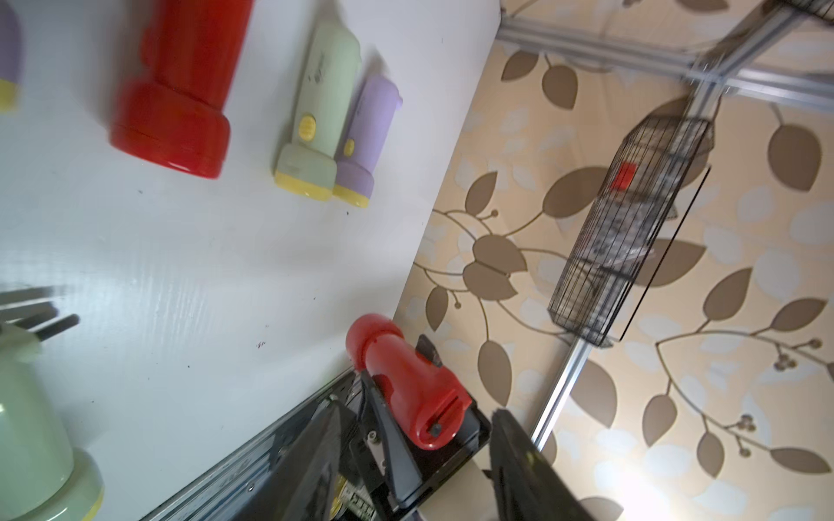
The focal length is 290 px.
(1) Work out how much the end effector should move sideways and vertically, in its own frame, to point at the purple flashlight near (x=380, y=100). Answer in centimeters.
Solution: Shift 3.5 centimeters left and 9.1 centimeters up.
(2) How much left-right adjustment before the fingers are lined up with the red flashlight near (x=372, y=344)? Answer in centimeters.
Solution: Probably 3.5 centimeters left.
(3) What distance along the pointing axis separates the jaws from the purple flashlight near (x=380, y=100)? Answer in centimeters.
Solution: It's 26.2 centimeters.
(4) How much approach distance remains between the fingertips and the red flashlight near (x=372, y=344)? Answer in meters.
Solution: About 0.113 meters.
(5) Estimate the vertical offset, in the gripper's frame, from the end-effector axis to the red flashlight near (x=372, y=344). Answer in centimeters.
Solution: Go 7.0 centimeters down.
